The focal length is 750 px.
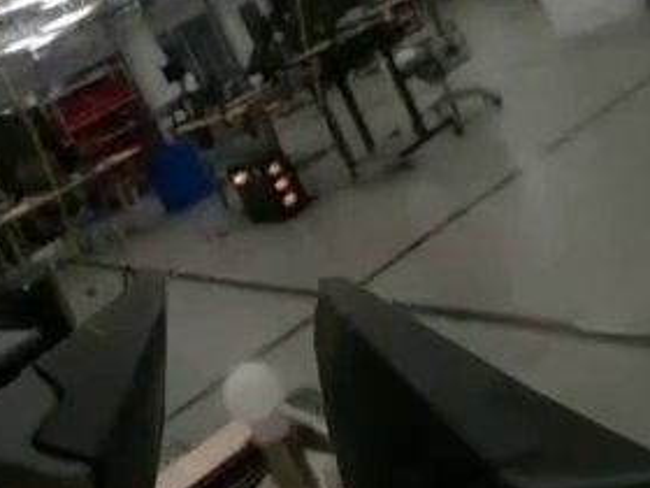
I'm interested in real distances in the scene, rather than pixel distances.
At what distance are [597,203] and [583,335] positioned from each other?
3.474ft

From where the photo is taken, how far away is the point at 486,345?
2.811m

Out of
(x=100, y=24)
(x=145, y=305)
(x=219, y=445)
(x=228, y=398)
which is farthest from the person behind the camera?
(x=100, y=24)

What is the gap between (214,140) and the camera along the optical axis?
5.528 m

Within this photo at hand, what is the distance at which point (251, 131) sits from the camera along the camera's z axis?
5.535 m

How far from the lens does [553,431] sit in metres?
0.069

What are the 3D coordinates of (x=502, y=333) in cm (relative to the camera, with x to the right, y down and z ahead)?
(59.4, 30.3, 283.1)

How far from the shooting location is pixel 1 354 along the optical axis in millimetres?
1204

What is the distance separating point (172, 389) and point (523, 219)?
1749mm

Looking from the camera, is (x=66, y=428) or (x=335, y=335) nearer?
(x=66, y=428)

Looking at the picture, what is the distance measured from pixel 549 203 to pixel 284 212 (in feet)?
6.698

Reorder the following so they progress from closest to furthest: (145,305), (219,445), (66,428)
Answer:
(66,428)
(145,305)
(219,445)

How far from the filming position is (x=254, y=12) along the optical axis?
5.448 m

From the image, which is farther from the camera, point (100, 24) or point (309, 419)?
point (100, 24)

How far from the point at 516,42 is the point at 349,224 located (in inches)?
101.66

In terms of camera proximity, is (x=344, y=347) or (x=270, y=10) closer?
(x=344, y=347)

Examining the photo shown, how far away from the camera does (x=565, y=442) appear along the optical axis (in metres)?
0.067

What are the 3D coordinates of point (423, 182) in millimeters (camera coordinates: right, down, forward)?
(564, -375, 4693)

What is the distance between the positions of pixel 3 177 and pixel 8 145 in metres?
0.229

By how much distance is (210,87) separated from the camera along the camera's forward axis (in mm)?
5439

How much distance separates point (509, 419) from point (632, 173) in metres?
3.816

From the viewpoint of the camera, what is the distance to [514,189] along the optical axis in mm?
4034

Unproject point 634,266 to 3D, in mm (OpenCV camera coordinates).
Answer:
(1051, 66, 2900)
